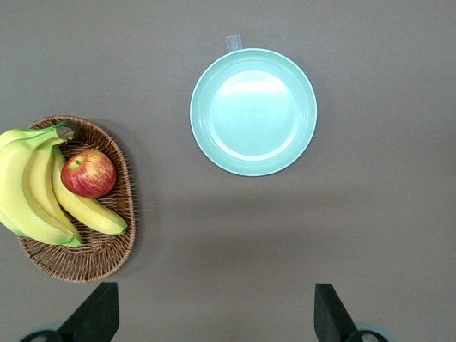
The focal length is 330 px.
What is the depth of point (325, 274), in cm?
57.2
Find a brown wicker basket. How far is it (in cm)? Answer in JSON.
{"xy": [103, 253], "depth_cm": 57.1}
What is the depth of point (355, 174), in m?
0.549
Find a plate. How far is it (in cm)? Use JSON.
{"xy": [254, 100], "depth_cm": 53.5}
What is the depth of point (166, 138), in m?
0.554
